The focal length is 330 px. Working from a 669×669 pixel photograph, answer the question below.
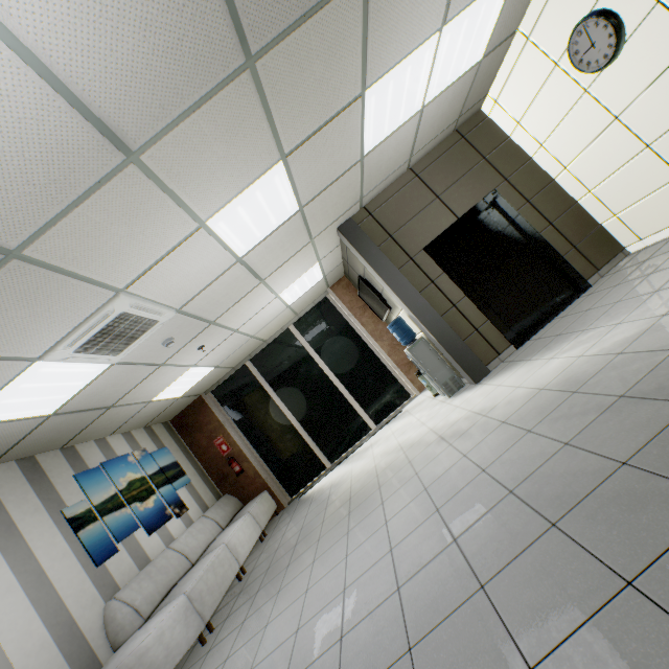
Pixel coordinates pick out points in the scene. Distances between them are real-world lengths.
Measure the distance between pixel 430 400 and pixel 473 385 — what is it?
1.32m

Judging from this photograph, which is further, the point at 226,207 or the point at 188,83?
the point at 226,207

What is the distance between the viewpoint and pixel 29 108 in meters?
1.64

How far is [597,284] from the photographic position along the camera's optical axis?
4.94 meters

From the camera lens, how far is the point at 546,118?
477 centimetres

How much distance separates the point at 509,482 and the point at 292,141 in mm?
3355

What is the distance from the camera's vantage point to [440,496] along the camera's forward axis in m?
2.92

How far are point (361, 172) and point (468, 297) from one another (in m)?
2.45

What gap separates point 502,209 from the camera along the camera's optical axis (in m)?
5.34

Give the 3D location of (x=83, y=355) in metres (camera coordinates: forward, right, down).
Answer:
(3.48, -2.62, 0.22)

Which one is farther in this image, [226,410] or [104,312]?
[226,410]

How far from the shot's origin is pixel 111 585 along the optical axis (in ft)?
14.2

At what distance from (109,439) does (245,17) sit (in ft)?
21.7

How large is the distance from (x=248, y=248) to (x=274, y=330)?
3.96 m

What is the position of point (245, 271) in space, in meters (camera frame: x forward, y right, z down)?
(4.52, -1.21, -0.86)

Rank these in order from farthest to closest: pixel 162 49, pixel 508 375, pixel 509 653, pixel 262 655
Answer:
1. pixel 508 375
2. pixel 262 655
3. pixel 162 49
4. pixel 509 653

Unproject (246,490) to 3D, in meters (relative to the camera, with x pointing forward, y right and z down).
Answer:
(7.75, -2.05, 3.62)

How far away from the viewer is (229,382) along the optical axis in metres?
8.25

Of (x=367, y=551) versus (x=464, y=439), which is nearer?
(x=367, y=551)

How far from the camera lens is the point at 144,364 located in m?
4.76

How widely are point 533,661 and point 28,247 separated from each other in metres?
3.46

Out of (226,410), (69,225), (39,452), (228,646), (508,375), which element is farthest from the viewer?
(226,410)

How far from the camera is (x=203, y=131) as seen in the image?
239 cm
